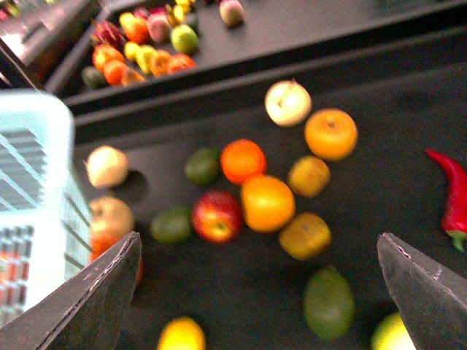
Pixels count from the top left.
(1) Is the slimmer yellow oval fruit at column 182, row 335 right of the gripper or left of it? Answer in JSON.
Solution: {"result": "left"}
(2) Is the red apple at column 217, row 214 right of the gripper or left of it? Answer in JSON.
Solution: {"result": "left"}
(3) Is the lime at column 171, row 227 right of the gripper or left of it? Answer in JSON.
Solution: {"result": "left"}
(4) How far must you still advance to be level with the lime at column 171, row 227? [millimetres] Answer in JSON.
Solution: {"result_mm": 283}
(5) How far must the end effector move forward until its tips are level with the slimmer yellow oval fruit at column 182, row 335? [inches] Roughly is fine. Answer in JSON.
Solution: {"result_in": 5}
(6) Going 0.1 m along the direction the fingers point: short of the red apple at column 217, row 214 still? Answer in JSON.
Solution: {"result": true}
